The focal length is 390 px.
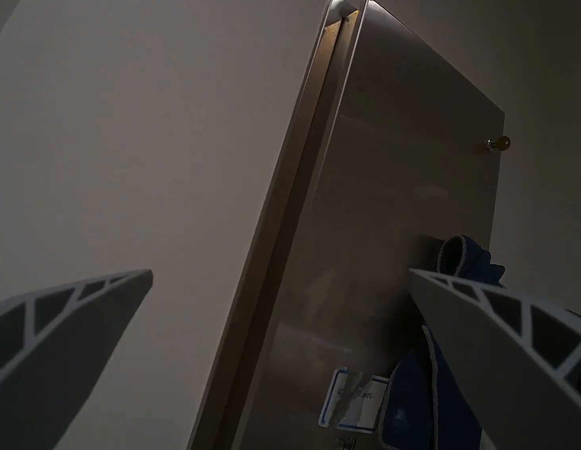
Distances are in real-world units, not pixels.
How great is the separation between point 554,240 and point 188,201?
63.0cm

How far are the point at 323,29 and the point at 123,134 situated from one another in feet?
0.890

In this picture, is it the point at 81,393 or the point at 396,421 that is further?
the point at 396,421

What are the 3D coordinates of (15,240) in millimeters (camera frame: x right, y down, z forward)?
(-216, 16, 284)

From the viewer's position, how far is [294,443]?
361mm

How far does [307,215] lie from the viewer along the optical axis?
367mm

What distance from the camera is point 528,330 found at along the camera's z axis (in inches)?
2.87

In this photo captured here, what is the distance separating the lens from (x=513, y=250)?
658 millimetres

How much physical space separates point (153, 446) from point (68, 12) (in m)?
0.395

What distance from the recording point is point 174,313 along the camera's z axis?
1.165 feet

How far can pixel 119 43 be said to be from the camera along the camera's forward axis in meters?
0.321

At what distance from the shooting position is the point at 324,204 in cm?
37.7

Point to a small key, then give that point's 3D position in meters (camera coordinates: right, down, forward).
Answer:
(497, 144), at (0.296, -0.109, 0.532)

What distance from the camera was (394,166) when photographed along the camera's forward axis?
430 millimetres

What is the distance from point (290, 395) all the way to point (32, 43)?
38.1 centimetres

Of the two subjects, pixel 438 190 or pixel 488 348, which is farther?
pixel 438 190

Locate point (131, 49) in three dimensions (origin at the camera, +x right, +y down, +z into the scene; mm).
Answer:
(-146, -159, 327)

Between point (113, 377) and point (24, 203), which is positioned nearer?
point (24, 203)
